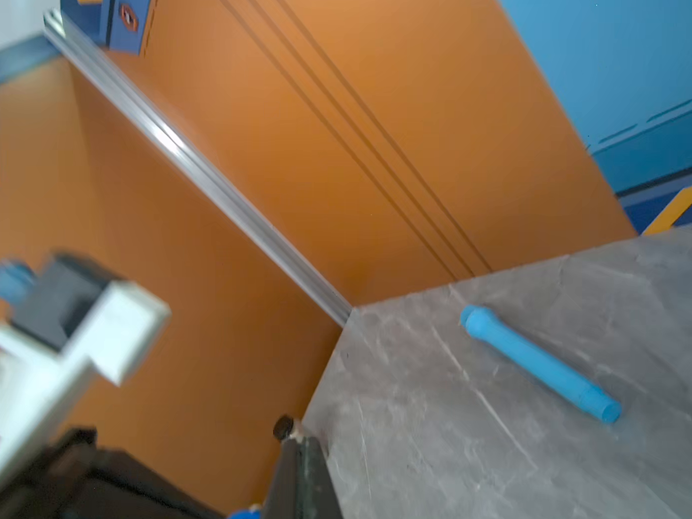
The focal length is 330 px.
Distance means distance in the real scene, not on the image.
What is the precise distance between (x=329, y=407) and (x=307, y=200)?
428mm

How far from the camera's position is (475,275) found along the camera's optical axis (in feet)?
2.29

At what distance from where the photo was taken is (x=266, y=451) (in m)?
0.72

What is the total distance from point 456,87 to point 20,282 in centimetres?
51.4

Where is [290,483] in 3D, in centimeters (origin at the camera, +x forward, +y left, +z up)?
(7.3, 1.3, -4.7)

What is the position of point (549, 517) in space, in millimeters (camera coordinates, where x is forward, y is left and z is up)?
(374, -204, -248)

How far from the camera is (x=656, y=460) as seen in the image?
1.172 ft

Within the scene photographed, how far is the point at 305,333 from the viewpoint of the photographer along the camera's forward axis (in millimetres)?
870

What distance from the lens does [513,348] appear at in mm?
500

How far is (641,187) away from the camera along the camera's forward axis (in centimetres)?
49.1

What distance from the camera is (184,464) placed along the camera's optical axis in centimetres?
61.2

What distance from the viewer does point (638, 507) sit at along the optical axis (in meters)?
0.34

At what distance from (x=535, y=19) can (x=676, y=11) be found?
0.380 feet

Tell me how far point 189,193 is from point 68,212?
24.5 cm

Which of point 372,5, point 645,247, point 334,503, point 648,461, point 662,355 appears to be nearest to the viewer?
point 334,503

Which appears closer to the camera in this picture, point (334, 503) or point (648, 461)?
point (334, 503)

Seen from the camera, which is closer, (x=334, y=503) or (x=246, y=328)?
(x=334, y=503)

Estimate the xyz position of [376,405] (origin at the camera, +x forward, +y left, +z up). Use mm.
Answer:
(642, -52, -259)

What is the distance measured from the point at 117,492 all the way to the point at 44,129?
0.77 metres

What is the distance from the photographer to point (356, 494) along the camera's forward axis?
537 mm

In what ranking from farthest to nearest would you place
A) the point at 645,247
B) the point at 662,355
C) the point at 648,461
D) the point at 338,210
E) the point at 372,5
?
1. the point at 338,210
2. the point at 645,247
3. the point at 372,5
4. the point at 662,355
5. the point at 648,461

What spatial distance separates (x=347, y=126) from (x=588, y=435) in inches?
19.84

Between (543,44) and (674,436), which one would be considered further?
(543,44)
